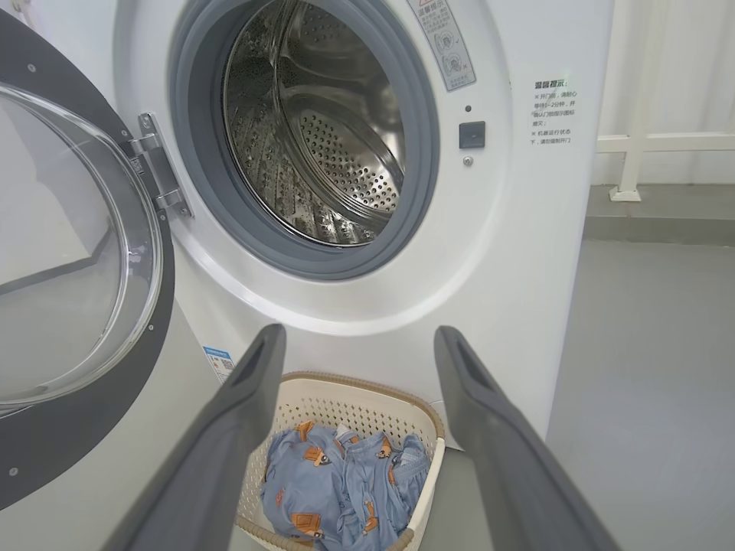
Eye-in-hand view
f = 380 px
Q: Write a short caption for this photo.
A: Laundry basket beneath an open washing machine
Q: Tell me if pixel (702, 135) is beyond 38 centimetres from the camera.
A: yes
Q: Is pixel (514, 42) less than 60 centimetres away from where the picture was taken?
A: yes
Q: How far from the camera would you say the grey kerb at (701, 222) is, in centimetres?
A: 88.3 centimetres
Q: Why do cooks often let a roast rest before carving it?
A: Resting helps the meat keep more of its juices when it is cut.
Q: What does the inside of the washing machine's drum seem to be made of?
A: Shiny perforated metal
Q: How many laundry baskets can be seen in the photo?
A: There is one laundry basket.
